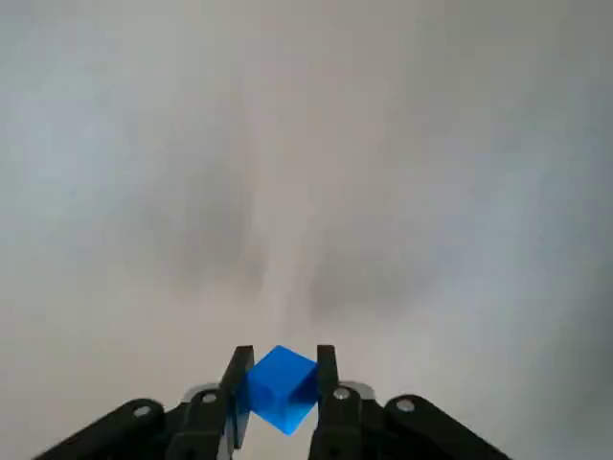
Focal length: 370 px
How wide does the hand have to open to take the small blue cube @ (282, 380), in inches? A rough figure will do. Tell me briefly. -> The small blue cube @ (282, 380) is approximately 1 inch in width.
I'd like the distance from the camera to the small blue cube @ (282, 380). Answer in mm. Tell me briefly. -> From where the picture was taken, the small blue cube @ (282, 380) is about 131 millimeters away.
